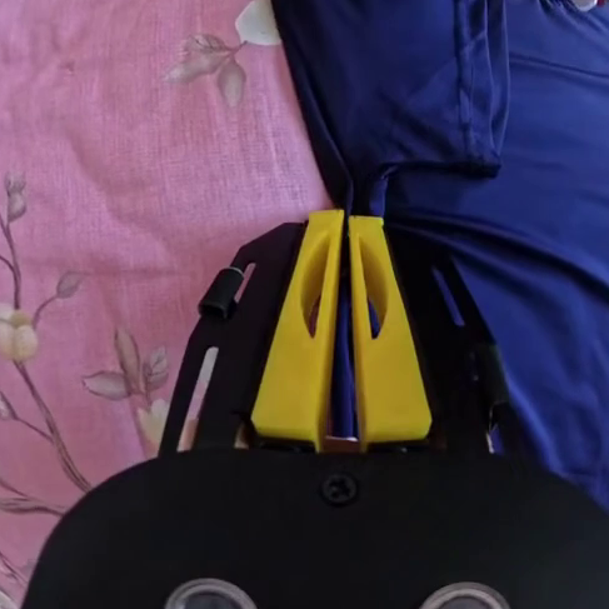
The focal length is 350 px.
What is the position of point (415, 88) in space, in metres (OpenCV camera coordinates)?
(0.058, -0.114, 0.156)

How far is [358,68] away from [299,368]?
15.6cm

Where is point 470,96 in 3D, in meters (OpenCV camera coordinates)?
(0.094, -0.114, 0.159)

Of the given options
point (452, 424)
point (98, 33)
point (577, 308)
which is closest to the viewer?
point (452, 424)

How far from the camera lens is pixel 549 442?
0.196m

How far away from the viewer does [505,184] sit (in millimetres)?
169

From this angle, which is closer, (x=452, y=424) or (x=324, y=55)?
(x=452, y=424)

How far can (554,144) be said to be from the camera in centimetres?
16.8

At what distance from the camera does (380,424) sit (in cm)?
6.8

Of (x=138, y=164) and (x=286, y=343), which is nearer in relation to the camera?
(x=286, y=343)

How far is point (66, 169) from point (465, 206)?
20.8cm

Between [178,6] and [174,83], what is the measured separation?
0.159 feet

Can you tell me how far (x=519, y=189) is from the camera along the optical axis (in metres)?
0.171

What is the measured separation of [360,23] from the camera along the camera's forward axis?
14.8 cm

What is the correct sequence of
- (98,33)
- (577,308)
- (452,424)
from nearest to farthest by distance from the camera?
(452,424), (98,33), (577,308)

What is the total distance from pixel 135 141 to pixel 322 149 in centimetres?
9.3

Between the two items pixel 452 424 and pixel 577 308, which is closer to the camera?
pixel 452 424

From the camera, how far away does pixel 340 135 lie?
0.158m

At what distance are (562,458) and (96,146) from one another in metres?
0.341

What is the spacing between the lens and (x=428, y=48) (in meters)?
0.152

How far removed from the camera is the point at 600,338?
19.0 centimetres

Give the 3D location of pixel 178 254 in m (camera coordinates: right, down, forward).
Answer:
(-0.059, -0.021, 0.158)

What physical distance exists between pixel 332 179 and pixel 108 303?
0.407ft
